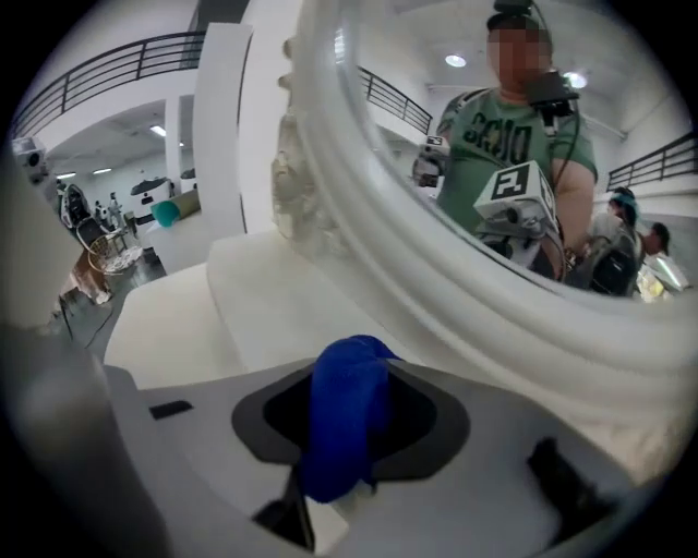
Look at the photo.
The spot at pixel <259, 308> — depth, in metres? 0.156 m
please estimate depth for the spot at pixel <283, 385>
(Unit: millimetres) 67 mm
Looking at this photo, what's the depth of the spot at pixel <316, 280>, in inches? 7.9 in
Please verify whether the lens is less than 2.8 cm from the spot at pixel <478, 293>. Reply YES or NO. NO
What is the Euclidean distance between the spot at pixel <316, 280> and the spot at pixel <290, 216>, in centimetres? 9.8 cm
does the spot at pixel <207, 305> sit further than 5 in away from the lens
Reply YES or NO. YES
